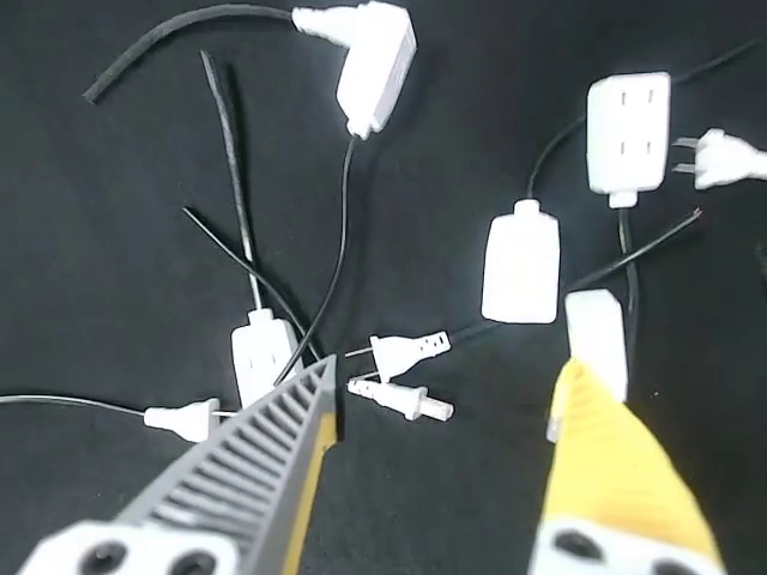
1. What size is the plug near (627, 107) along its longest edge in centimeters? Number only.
5.9
